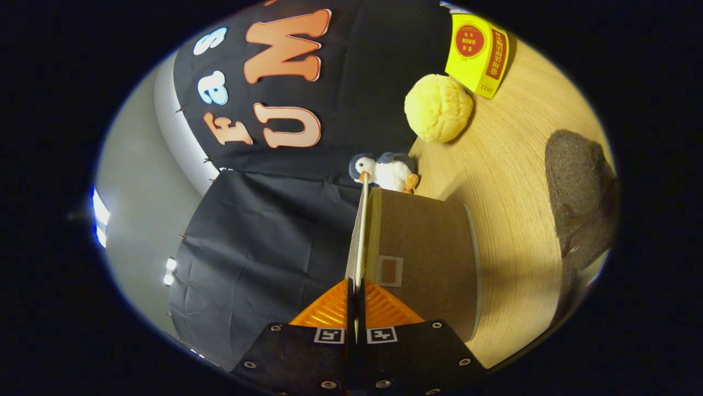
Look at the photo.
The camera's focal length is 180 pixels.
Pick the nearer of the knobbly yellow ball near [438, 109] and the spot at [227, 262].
The knobbly yellow ball near [438, 109]

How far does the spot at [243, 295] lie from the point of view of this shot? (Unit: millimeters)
684 millimeters

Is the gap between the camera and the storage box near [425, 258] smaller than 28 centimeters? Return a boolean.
True

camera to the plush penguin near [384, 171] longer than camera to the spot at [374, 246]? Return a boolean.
True

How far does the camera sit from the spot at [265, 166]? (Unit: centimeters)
100.5 centimeters

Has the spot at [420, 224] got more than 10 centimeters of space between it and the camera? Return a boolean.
True

